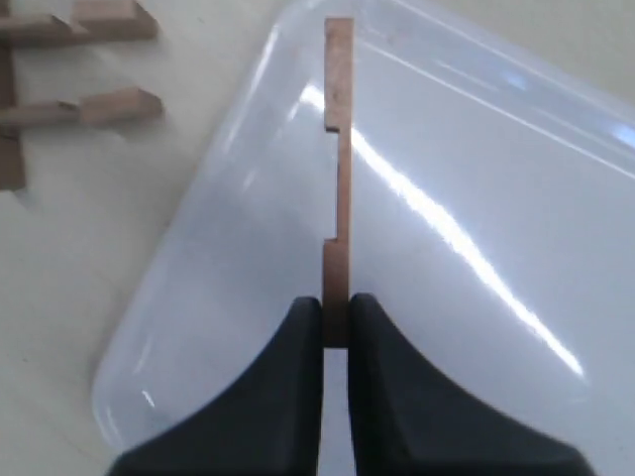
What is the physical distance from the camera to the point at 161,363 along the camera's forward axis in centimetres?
18.8

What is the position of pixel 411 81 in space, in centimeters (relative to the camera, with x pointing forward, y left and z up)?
(18.1, -3.4, 5.8)

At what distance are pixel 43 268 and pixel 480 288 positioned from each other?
163 millimetres

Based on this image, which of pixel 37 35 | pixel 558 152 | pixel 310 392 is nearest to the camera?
pixel 310 392

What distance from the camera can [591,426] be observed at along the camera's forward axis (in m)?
0.202

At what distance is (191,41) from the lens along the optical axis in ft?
0.579

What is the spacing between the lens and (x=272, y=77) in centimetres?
17.4

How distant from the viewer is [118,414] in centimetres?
19.0

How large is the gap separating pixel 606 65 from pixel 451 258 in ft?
0.301

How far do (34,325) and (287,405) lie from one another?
15.3 centimetres

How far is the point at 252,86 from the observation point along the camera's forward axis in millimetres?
175

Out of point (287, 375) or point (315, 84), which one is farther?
point (315, 84)

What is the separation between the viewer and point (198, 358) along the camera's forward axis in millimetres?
189

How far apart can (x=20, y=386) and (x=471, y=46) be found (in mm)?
208

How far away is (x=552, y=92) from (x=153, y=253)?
0.516ft

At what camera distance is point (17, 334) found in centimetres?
18.6

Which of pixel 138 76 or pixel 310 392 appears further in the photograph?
pixel 138 76

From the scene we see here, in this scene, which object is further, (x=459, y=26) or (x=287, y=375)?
(x=459, y=26)

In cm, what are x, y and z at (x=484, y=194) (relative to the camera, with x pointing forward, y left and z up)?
(18.8, -6.3, 1.7)

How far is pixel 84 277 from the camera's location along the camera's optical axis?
0.185 m

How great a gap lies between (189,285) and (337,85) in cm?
10.3

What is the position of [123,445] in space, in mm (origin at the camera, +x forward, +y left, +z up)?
(192, 73, -78)

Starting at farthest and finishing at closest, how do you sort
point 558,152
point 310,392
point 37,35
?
point 558,152
point 37,35
point 310,392
